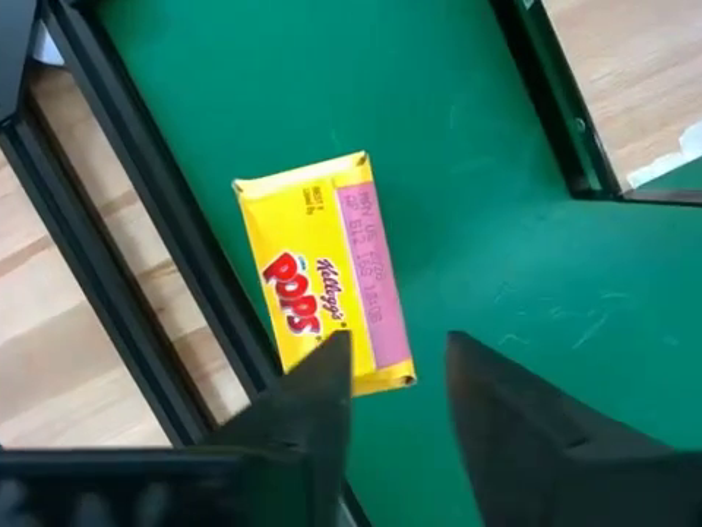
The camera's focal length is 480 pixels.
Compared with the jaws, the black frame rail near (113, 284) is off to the left.
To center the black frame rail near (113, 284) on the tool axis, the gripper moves 15 cm to the left and 4 cm down.
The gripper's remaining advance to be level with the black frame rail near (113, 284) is 14 cm.
